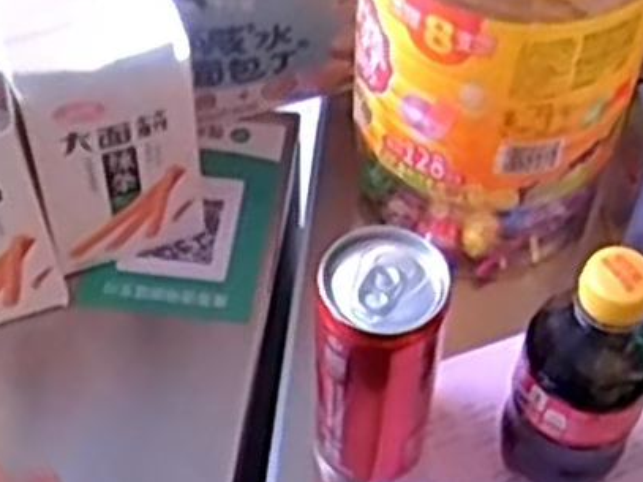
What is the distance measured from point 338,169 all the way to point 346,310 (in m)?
0.263

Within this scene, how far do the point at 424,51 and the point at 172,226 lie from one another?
0.187 meters

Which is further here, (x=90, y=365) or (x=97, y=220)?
(x=90, y=365)

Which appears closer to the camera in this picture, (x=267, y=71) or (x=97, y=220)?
(x=97, y=220)

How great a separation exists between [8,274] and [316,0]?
0.218m

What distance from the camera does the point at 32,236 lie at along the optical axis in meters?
0.577

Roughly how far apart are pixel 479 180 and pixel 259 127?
175 mm

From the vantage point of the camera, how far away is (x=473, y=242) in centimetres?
64.3

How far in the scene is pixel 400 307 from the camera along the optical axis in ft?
1.553

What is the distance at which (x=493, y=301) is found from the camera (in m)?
0.694

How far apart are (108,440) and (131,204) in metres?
0.153

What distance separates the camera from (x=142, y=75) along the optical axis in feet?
1.815

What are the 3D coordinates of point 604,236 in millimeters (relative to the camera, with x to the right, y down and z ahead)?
(169, -3, 694)

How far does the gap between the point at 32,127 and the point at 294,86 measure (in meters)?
0.191

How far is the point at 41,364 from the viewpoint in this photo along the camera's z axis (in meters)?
0.671

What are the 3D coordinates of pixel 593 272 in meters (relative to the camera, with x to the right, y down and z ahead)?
(0.109, 0.013, 0.466)

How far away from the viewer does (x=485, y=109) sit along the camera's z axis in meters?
0.544

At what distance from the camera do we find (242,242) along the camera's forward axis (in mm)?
660

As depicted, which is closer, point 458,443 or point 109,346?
point 458,443

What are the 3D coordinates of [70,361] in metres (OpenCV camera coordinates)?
(-0.143, 0.069, 0.675)

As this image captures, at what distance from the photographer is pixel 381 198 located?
66.1 cm
